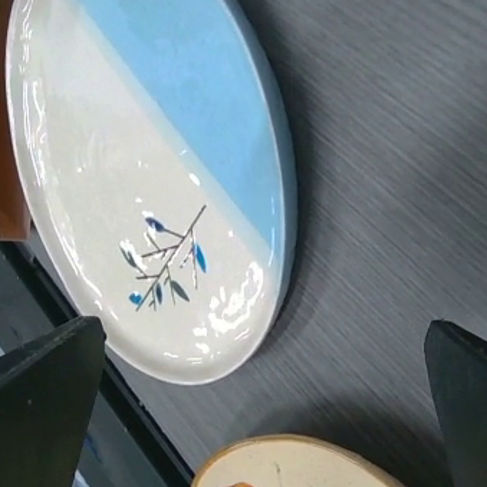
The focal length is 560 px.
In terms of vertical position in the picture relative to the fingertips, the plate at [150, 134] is further up.
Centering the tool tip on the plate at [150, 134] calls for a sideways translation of 5.0 cm to the left.
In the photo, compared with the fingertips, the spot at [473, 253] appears higher.
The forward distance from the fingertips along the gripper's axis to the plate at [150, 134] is 11.3 cm.
